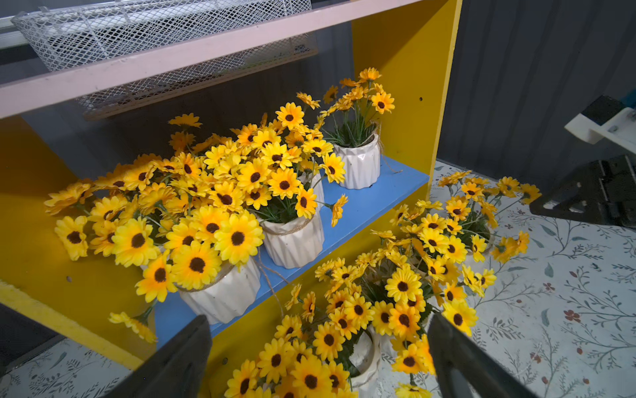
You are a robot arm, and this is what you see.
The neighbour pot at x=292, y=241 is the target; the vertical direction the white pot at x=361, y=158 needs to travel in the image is down.
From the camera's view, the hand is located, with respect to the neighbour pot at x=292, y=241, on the right.
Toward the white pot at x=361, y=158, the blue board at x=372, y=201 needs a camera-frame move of 0.8 in to the left, 2.8 in up and 0.1 in back.
